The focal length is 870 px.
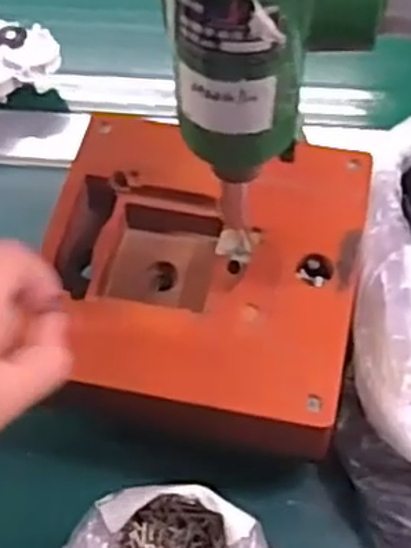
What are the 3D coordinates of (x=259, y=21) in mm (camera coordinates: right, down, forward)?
(16, -73, 251)

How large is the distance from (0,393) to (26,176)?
0.282 meters

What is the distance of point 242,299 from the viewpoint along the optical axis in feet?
1.320

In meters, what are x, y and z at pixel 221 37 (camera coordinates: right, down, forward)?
(0.005, -0.072, 0.264)

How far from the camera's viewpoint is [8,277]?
328mm

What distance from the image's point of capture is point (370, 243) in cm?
42.9

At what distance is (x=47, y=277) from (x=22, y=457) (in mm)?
127

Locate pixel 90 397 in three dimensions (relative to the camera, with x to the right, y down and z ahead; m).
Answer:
(-0.057, 0.062, 0.435)

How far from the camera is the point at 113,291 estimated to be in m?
0.441

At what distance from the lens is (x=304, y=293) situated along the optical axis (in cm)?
39.9

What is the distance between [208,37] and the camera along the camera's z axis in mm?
264

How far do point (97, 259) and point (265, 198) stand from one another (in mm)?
87

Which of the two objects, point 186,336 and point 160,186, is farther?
point 160,186

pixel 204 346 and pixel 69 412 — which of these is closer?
pixel 204 346

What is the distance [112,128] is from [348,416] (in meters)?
0.188

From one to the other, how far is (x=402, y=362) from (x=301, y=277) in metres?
0.061

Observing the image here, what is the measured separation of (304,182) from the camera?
0.428 meters

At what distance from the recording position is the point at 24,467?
435 millimetres

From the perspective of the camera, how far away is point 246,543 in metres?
0.357

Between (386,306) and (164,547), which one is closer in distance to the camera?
(164,547)

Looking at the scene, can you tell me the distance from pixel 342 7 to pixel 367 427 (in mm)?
198
